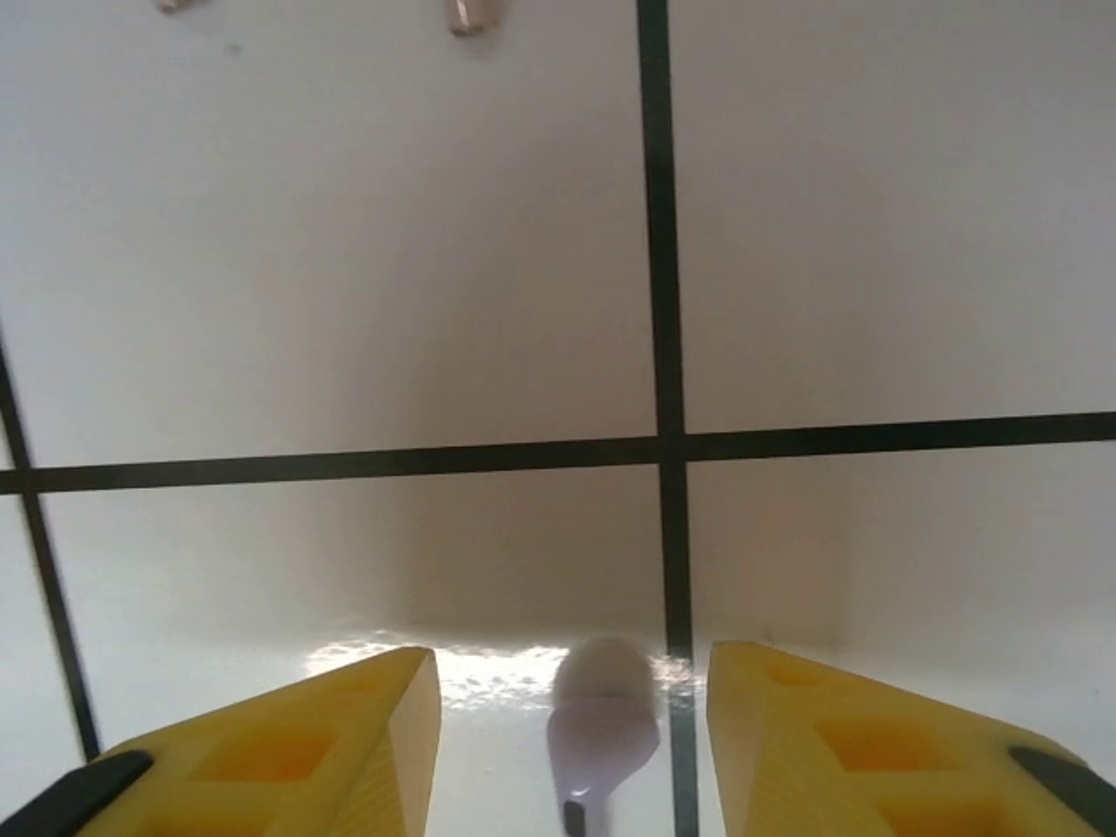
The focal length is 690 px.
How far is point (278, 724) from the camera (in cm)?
7.0
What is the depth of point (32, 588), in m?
0.110
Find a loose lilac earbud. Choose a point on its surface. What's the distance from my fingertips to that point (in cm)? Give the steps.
Where the fingertips would meet: at (572, 679), depth: about 9.3 cm
Loose lilac earbud: at (602, 729), depth: about 10.6 cm
Forward = object depth - fingertip depth = 10.6 - 9.3 = 1.3 cm
Right of the fingertips: about 0.5 cm
Down from the fingertips: about 1.3 cm
Straight-line distance = sqrt(forward^2 + right^2 + down^2) = sqrt(1.3^2 + 0.5^2 + 1.3^2) = 1.9 cm
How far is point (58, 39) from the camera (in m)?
0.091
